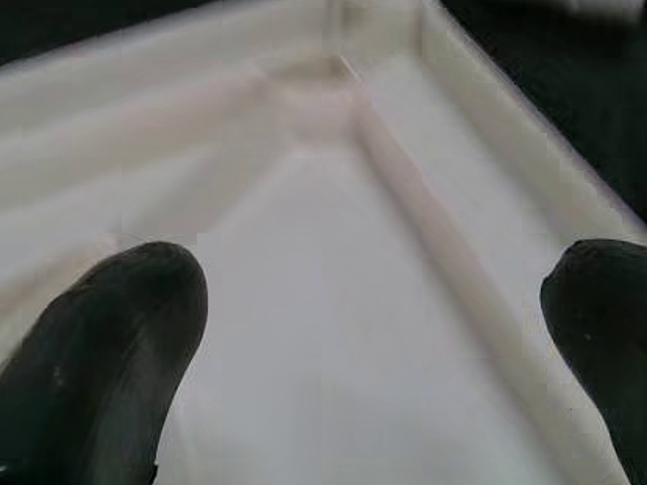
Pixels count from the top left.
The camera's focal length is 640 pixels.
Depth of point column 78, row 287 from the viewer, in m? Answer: Close to 0.080 meters.
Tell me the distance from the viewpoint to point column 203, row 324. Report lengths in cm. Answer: Roughly 10.5 centimeters from the viewpoint.
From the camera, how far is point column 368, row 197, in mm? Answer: The camera is 267 millimeters from point column 368, row 197.
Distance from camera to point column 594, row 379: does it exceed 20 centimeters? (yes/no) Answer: no
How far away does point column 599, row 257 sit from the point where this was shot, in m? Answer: I'd say 0.089 meters.
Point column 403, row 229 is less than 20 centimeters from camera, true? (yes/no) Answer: no
